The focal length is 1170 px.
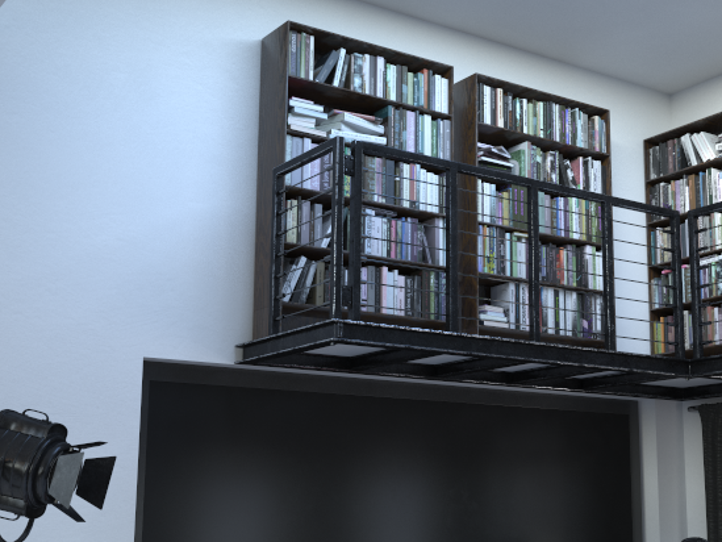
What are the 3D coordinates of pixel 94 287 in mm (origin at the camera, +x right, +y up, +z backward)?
(-1222, -77, -5494)

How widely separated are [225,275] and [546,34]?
253 cm

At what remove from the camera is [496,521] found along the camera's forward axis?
661 cm

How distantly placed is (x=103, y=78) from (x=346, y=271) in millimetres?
1490

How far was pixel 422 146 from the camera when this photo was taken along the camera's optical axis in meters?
6.30

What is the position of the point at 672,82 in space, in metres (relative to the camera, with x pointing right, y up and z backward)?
(2.07, 1.26, -7.62)

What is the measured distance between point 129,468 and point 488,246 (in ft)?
7.45

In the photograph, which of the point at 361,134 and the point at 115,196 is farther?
the point at 361,134

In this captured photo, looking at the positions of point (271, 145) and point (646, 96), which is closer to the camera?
point (271, 145)

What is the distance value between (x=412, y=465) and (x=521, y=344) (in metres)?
1.18

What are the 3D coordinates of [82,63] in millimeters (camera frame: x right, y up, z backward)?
(-1307, 976, -5656)

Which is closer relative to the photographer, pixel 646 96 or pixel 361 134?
pixel 361 134

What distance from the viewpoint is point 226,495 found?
5782 mm

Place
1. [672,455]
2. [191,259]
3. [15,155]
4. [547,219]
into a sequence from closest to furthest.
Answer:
[15,155]
[191,259]
[547,219]
[672,455]

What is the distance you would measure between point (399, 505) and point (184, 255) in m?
1.79

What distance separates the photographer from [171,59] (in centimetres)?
591

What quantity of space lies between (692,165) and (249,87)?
115 inches

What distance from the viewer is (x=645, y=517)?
7.23 m

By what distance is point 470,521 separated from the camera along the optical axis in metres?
6.52

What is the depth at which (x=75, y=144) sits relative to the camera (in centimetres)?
557

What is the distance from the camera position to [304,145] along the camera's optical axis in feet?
19.4

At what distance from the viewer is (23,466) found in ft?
14.5

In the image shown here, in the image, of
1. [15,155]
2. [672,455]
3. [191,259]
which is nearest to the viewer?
[15,155]
